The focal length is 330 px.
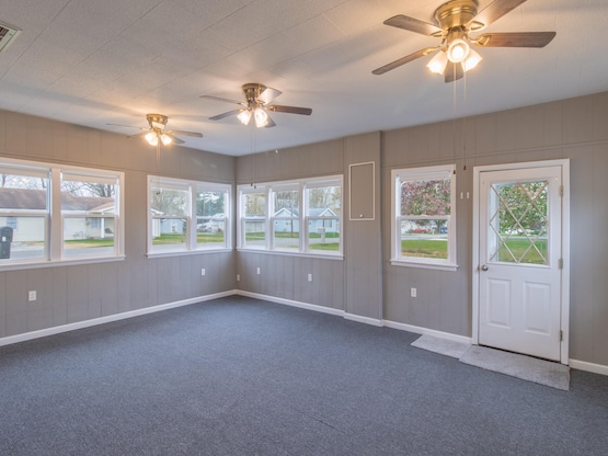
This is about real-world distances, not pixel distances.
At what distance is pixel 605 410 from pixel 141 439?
3573 mm

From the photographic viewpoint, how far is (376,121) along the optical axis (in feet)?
13.9

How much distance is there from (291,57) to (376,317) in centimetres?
363

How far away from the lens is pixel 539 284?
3599 millimetres

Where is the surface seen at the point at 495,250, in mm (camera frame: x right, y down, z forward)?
(2288, 268, 3906)

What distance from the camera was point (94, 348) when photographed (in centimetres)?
388

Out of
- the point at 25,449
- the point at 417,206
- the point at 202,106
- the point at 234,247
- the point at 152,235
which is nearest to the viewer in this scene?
the point at 25,449

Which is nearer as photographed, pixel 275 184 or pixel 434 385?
pixel 434 385

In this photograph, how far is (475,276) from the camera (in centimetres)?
399

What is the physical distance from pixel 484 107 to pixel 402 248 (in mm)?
2042

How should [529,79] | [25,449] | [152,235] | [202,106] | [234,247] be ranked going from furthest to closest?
[234,247]
[152,235]
[202,106]
[529,79]
[25,449]

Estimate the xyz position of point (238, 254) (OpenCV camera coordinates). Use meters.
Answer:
(-1.34, 0.55, 6.67)

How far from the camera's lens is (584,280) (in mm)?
3371

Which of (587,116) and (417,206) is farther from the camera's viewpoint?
(417,206)

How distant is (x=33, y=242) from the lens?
4.25 metres

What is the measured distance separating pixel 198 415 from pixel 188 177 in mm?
4231

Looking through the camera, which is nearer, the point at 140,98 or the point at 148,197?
the point at 140,98

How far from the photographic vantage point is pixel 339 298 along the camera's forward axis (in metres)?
5.27

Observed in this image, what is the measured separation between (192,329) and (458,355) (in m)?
3.39

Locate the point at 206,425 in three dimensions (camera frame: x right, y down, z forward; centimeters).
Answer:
(-72, 147, 244)

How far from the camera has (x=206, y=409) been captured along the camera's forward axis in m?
2.65

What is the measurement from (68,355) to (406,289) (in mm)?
4200

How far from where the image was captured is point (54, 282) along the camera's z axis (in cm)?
434
